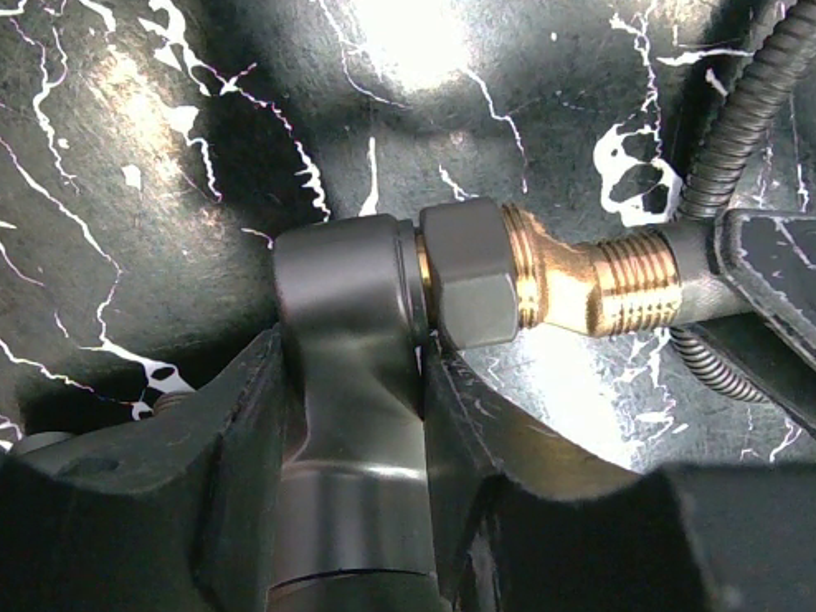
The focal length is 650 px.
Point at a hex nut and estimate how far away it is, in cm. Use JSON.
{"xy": [468, 243], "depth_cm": 12.1}
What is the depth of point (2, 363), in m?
0.19
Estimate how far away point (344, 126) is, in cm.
17.4
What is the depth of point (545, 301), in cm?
12.4
